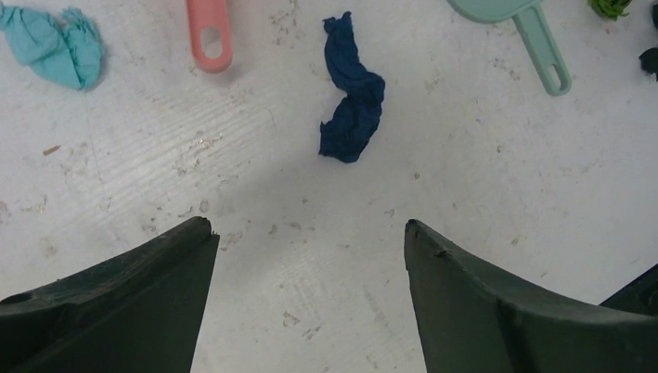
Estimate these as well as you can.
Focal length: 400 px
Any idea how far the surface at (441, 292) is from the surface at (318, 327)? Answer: About 24 centimetres
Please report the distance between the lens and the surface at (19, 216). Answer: About 28 centimetres
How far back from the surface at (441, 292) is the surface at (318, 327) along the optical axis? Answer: About 22 centimetres
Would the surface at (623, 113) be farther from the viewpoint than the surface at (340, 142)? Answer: Yes
